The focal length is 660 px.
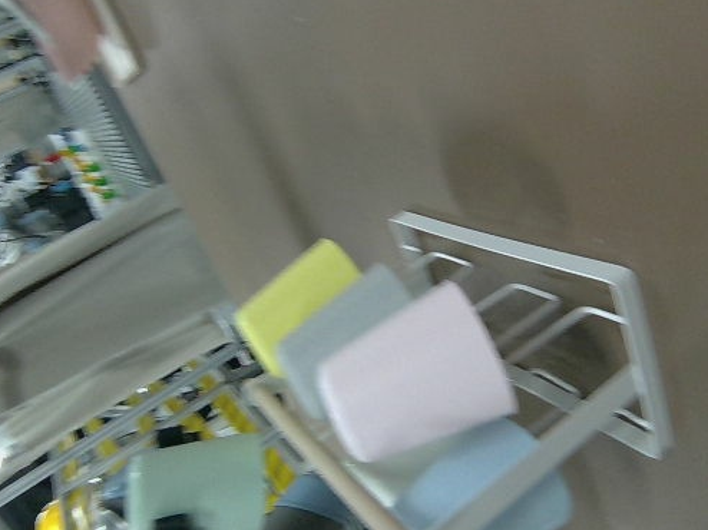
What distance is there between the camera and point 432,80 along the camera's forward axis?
0.402m

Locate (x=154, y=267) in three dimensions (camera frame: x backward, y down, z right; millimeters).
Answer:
(-2013, 6, -598)

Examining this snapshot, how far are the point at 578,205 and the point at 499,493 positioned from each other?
0.154 meters

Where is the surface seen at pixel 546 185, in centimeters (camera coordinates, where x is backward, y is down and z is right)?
(-36.2, -4.4, 10.7)

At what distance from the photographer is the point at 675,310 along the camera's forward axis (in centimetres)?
32.9

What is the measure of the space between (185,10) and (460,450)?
58.3 centimetres

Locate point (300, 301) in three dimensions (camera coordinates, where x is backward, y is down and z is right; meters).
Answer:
(-0.436, 0.024, -0.035)

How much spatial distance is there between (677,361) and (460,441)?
129mm

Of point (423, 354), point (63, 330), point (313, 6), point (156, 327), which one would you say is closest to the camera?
point (423, 354)

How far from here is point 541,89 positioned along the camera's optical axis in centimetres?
32.6

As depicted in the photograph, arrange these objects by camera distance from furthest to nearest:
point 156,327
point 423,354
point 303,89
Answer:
1. point 156,327
2. point 303,89
3. point 423,354

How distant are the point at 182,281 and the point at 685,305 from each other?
6.234 feet

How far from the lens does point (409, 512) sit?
0.364 meters

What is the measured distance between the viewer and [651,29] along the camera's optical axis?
0.255 meters

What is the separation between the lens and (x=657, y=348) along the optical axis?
35.8cm

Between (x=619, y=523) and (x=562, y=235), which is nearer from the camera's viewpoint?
(x=562, y=235)

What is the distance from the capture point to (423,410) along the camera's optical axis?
0.315 metres

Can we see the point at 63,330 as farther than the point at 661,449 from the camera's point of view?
Yes

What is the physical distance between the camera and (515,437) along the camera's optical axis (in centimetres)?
37.2

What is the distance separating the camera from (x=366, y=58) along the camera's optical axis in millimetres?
455

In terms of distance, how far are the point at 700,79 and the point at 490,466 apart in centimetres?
22.0

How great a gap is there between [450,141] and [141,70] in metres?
0.829

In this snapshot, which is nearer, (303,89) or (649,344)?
(649,344)
